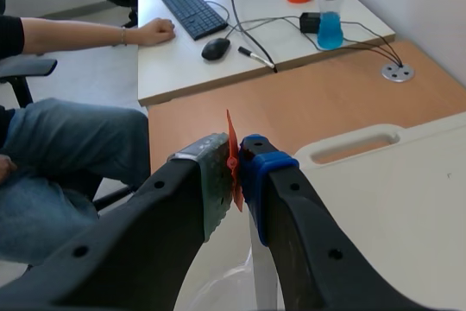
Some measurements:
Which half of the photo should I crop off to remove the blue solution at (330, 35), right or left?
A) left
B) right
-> B)
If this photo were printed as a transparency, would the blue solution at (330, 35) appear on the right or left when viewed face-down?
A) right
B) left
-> B)
